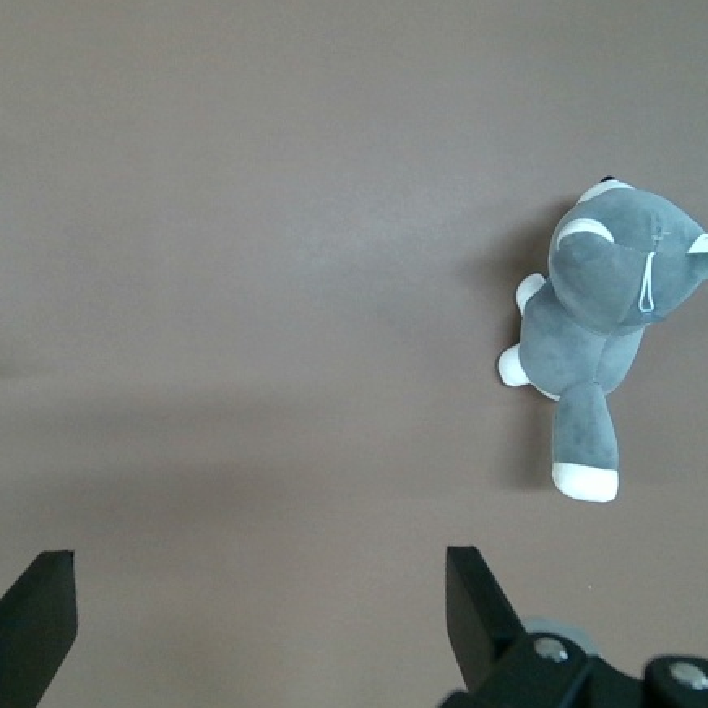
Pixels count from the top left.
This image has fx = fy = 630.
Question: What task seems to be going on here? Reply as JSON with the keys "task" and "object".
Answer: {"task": "probably reaching to pick up a toy", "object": "grey and white plush animal"}

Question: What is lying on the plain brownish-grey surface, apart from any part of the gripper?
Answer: A grey and white plush toy.

Question: fingertips to the grey-and-white plush husky at 608,330, forward component along the tool axis only in cm? Just the number.
Answer: 35.3

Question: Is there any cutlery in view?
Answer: No, none.

Question: In the wrist camera image, what side-to-side and up-down translation aligns the tool tip with the grey-and-white plush husky at 608,330 in cm?
Answer: 26.5 to the right, 1.9 up

